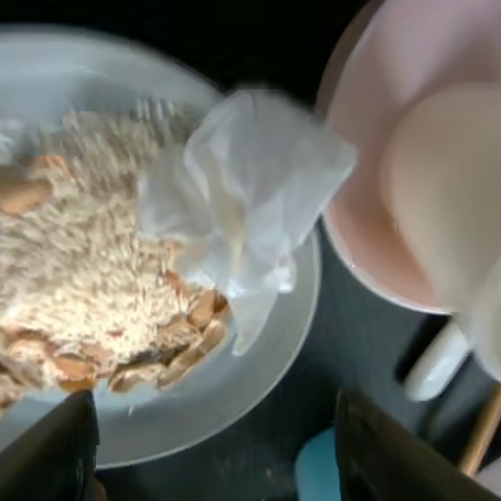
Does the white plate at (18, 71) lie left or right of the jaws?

left

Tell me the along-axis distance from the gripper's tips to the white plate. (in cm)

roughly 7.8cm

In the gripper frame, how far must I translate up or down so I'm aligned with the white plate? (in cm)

6.1cm up

